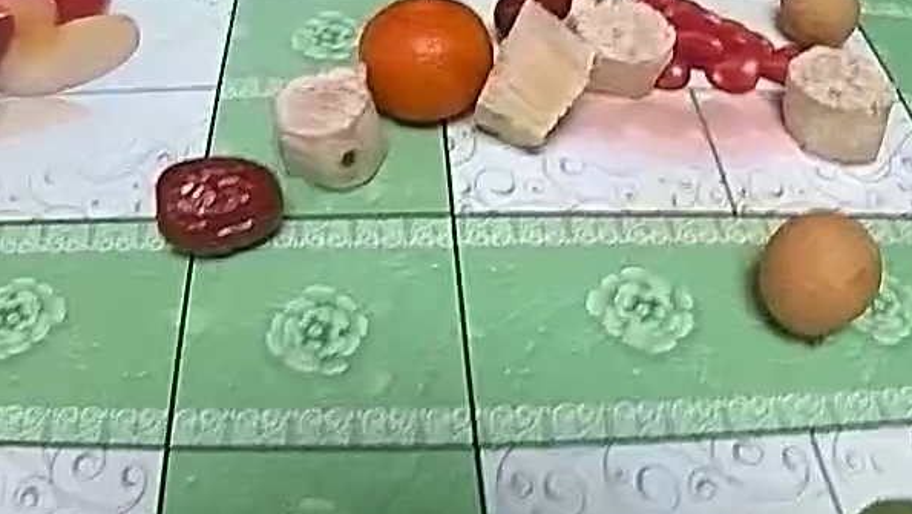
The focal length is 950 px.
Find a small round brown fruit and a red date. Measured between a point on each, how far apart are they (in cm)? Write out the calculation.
Small round brown fruit: at (820, 266), depth: about 18.8 cm
Red date: at (207, 203), depth: about 19.2 cm
Difference in the image plane: about 12.8 cm
Depth difference = 19.2 - 18.8 = 0.4 cm
Distance = sqrt(difference in the image plane^2 + depth difference^2) = sqrt(12.8^2 + 0.4^2) = 12.8 cm
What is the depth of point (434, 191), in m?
0.221
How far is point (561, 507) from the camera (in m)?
0.169
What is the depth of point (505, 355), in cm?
19.2
